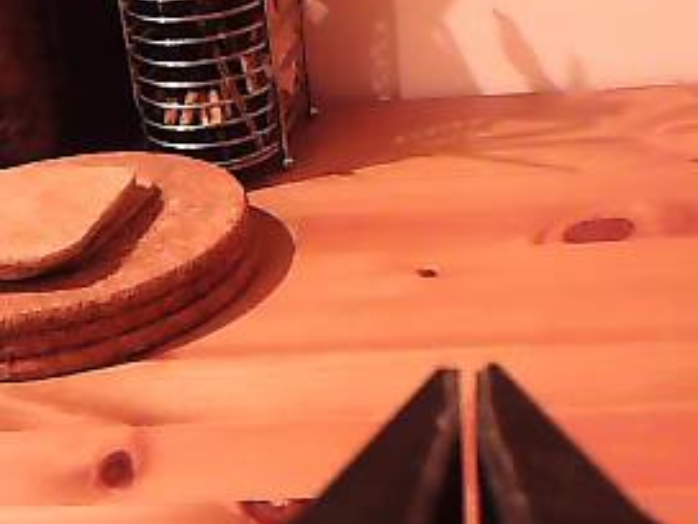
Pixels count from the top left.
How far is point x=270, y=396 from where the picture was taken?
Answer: Around 45.7 cm.
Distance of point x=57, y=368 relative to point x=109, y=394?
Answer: Around 2.4 cm.
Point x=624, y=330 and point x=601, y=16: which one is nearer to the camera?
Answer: Point x=624, y=330.
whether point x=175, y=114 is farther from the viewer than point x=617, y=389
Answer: Yes.
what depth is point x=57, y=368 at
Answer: Around 47.4 cm.
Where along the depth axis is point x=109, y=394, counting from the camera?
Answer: Around 48.6 cm.
